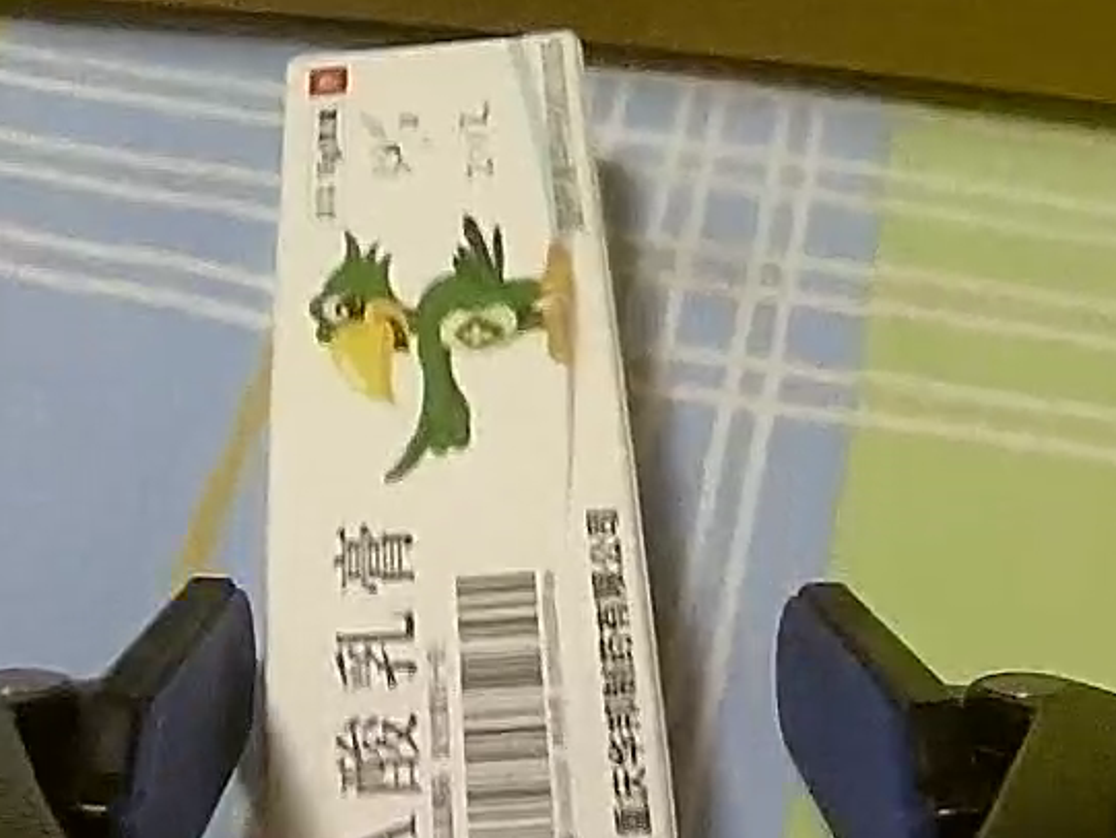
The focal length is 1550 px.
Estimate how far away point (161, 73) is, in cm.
23.6
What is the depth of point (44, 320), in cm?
20.9
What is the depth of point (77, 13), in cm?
24.5
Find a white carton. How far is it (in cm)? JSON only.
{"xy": [467, 723], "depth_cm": 12.7}
